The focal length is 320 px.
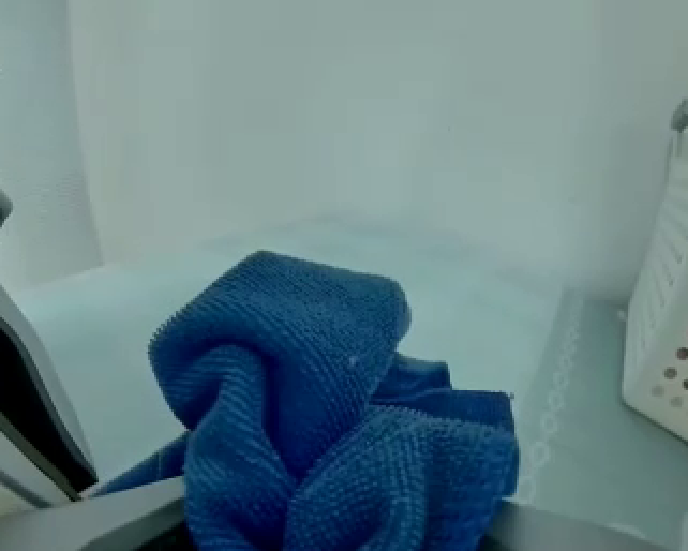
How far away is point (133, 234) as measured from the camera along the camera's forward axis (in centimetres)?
104.7

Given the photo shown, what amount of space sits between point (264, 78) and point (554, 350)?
0.709m

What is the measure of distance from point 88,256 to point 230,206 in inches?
40.55

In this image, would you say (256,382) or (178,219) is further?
(178,219)

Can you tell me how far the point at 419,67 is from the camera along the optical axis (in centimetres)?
46.1

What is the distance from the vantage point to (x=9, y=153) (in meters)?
1.007

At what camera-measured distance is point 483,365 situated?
228mm

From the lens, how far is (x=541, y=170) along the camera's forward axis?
15.41 inches

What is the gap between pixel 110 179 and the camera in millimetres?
1159

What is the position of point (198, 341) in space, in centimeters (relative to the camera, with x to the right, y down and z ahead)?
(-3.9, 1.8, 8.1)

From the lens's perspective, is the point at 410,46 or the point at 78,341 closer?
the point at 78,341

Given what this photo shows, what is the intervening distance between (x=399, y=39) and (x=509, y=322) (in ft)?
1.501

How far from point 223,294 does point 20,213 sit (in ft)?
5.819

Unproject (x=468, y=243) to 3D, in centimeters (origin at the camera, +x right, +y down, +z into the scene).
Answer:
(18.6, -4.9, 47.9)

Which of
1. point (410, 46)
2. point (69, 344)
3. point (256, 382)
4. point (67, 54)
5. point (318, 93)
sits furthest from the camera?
point (67, 54)

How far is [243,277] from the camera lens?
0.312ft

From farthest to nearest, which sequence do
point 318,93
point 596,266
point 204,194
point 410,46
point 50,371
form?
point 204,194, point 318,93, point 410,46, point 596,266, point 50,371

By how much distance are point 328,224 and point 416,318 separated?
10.68 inches

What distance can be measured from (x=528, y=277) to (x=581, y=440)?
0.835ft

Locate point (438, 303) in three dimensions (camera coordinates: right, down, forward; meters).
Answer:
(0.090, 0.026, 0.306)

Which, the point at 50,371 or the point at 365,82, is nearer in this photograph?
the point at 50,371

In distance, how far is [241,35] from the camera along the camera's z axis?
63.4 cm

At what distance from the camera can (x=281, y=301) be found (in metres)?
0.092
